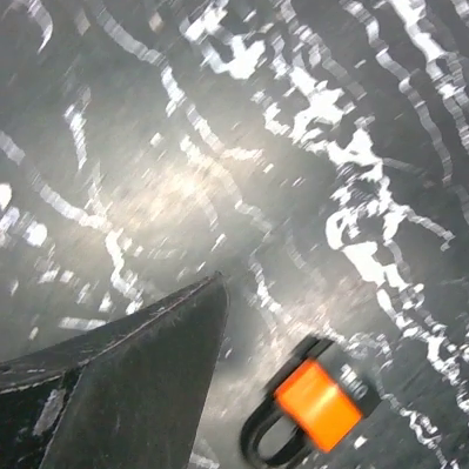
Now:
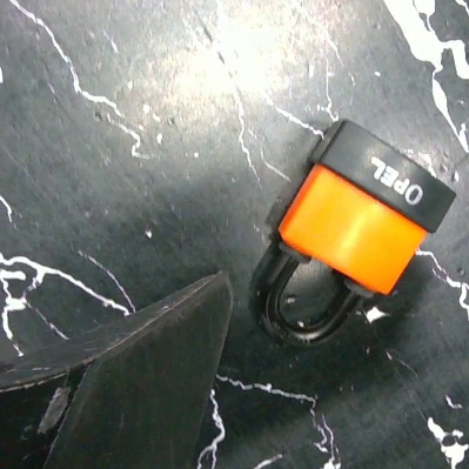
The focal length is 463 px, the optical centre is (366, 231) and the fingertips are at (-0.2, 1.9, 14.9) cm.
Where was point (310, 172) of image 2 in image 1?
[304, 361]
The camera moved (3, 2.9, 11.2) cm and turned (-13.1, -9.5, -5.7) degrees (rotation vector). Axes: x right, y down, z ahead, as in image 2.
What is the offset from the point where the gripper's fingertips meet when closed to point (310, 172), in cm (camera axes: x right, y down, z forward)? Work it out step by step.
In image 1: (304, 361)
Lens distortion: small
Without the rotation = (304, 361) rotated by (13.1, 9.5, 5.7) degrees = (375, 248)
Parallax in y = 248 - 172 = 76 px
Pixels from centre = 248 - 231 = 17 px
Depth = (focal length × move down - pixels from centre × move ahead) / parallax = (463 × 2.9 - 17 × 11.2) / 76 = (1342.7 - 190.4) / 76 = 1152.3 / 76 = 15.2 cm
Right of the camera = (x - centre x) × depth / focal length = (310 - 366) × 15.2 / 463 = -1.8 cm
Down from the camera = (y - centre y) × depth / focal length = (172 - 231) × 15.2 / 463 = -1.9 cm
From the fingertips = (right, down, depth) - fingertips = (-1.8, -1.9, 15.2) - (-0.2, 1.9, 14.9) = (-1.6, -3.8, 0.3) cm
Would the fingertips close on that exact spot? no
